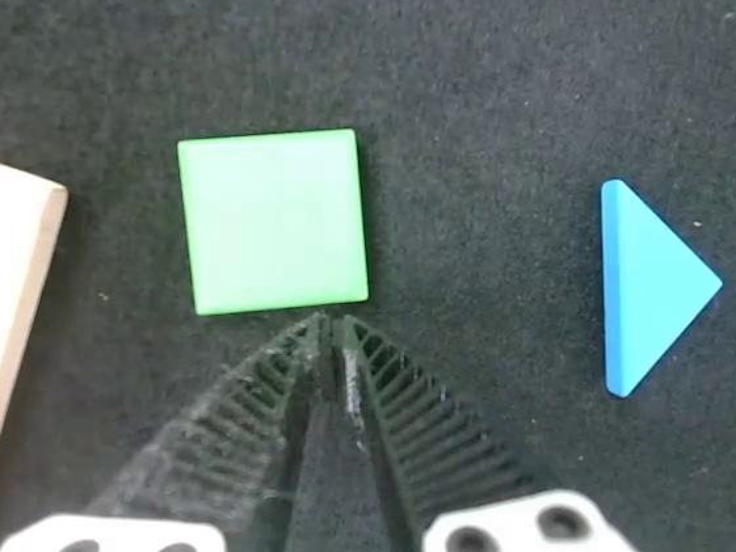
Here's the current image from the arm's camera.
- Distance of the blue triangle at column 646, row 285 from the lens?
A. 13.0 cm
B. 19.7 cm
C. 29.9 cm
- A
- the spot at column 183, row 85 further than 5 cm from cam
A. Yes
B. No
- A
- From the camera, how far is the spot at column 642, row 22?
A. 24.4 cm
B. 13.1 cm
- B
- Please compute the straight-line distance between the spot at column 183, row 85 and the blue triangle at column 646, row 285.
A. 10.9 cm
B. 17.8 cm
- A
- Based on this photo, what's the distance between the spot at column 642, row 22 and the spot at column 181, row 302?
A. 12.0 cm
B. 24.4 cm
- A
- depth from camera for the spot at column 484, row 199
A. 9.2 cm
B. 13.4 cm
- B
